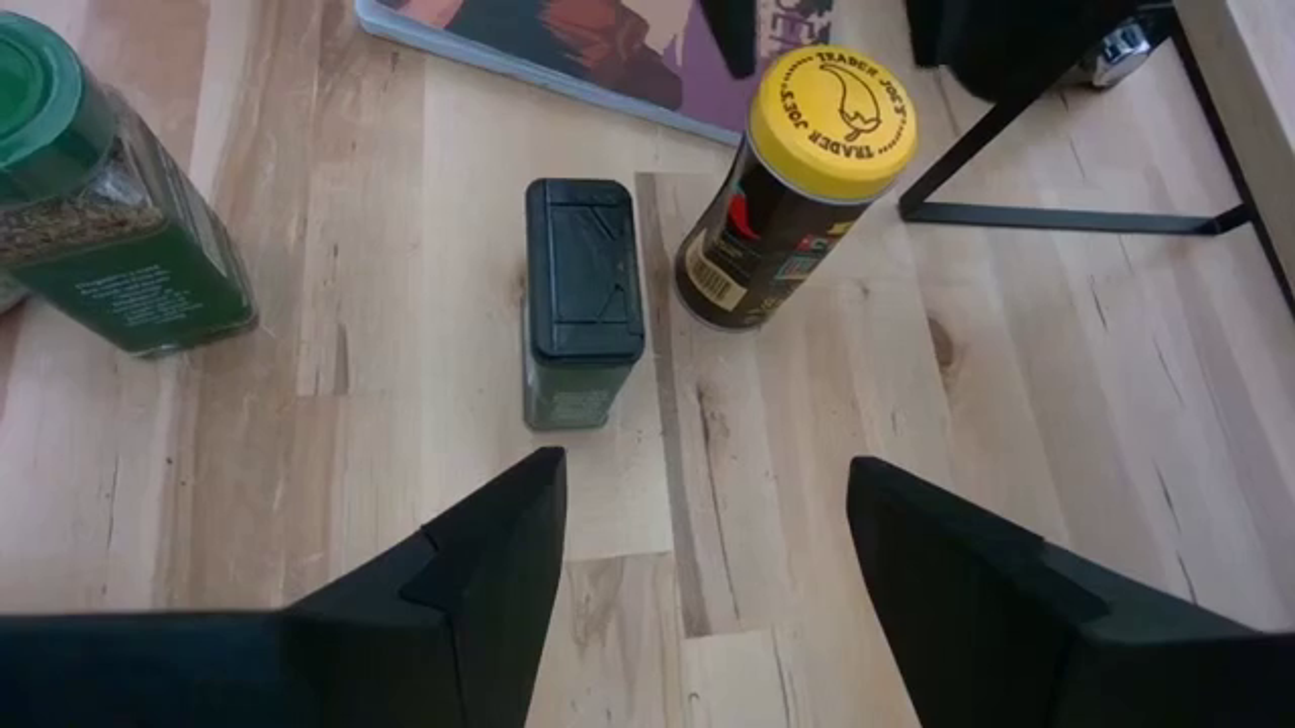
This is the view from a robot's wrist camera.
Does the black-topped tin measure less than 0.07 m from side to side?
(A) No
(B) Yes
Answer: B
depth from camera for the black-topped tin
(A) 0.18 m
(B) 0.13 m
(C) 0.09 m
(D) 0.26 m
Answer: A
